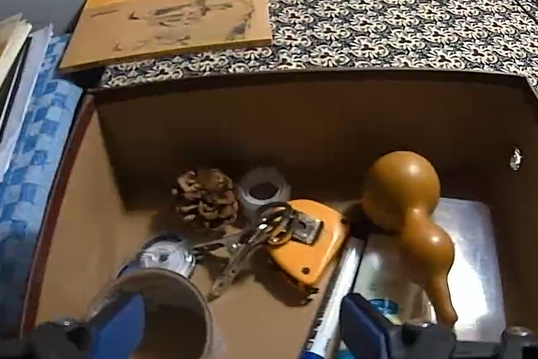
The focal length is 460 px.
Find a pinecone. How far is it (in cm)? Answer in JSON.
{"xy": [207, 199], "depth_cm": 32.2}
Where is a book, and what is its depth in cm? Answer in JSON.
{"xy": [175, 19], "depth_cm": 51.7}
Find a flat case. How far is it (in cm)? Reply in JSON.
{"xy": [474, 249], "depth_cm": 29.4}
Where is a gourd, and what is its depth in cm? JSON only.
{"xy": [413, 212], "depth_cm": 28.7}
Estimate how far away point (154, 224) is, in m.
0.357
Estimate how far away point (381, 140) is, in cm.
33.4
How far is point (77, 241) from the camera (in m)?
0.277
